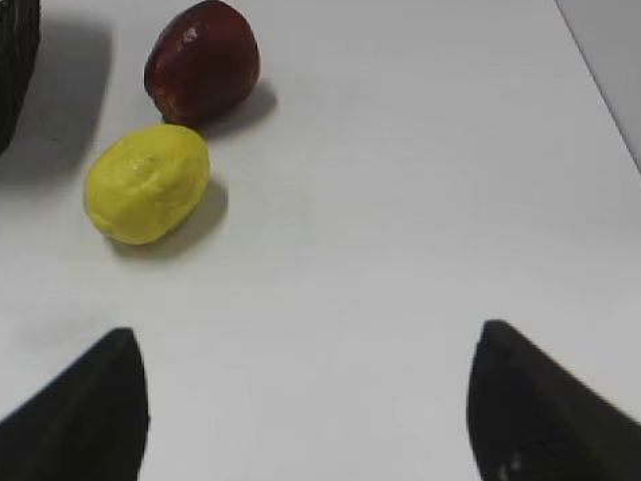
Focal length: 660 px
the spot at (51, 101) vs the spot at (111, 170) nearer ... The spot at (111, 170)
the spot at (533, 33) depth estimate ... 57.1 centimetres
the spot at (528, 151) depth (from camera) ... 47.6 centimetres
depth to the spot at (299, 318) ... 38.4 centimetres
depth reading for the spot at (616, 80) ... 51.0 centimetres
spatial distance the spot at (299, 318) to the spot at (616, 80) ... 31.7 centimetres
the spot at (111, 170) to the spot at (533, 33) dist ... 38.4 centimetres
